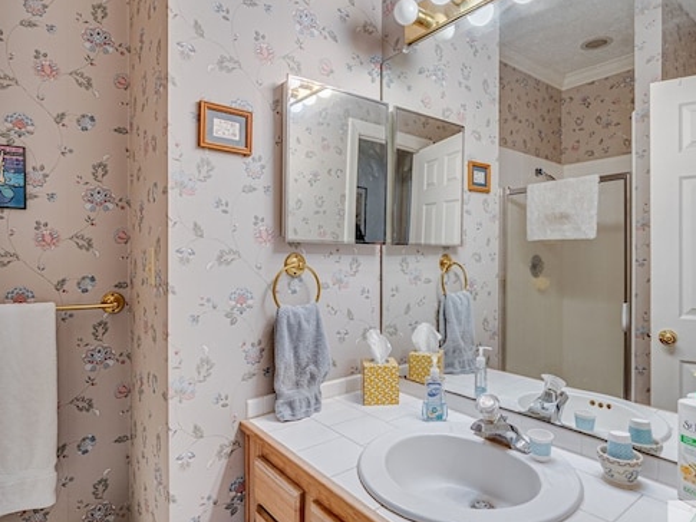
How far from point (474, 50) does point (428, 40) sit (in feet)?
0.60

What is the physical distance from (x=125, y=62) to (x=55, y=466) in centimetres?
131

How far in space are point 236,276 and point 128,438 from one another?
0.76 meters

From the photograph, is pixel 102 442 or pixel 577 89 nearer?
pixel 577 89

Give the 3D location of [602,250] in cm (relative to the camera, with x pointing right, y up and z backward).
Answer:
(60, 3, -100)

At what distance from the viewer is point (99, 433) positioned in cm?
145

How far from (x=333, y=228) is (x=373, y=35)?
75cm

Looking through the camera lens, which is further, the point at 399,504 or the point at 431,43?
the point at 431,43

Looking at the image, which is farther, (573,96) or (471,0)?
(471,0)

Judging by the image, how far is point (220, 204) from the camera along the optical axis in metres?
1.20

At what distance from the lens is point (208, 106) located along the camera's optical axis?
3.84ft

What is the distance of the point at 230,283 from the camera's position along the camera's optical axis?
122 centimetres

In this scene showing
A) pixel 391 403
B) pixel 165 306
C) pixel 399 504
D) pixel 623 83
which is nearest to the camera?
pixel 399 504

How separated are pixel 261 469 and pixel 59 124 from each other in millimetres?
1216

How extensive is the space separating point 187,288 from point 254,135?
485mm

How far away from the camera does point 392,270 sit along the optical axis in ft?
5.11

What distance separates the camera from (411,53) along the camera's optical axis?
1.51m

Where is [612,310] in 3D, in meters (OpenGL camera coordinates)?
(0.62, -0.12, -1.00)

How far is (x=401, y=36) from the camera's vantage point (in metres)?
1.52

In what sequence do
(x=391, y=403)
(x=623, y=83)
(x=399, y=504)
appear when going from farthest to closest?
(x=391, y=403)
(x=623, y=83)
(x=399, y=504)

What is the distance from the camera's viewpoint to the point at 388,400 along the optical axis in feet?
4.47

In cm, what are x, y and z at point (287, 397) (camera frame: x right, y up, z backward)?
(-17, -39, -125)

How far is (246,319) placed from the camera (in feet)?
4.12
